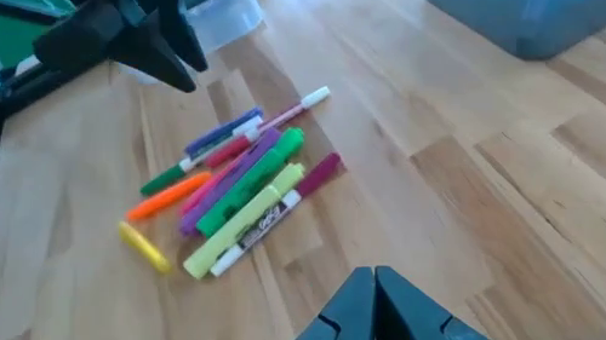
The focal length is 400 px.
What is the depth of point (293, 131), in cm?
34.6
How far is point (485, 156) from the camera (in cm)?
28.5
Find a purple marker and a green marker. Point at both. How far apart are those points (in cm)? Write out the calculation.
Purple marker: pixel (263, 145), depth ~ 34.7 cm
Green marker: pixel (247, 188), depth ~ 32.9 cm
Gap across the image ~ 4.0 cm
Depth gap = 34.7 - 32.9 = 1.8 cm
Distance = sqrt(gap across the image**2 + depth gap**2) = sqrt(4.0**2 + 1.8**2) = 4.4 cm
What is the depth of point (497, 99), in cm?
30.9
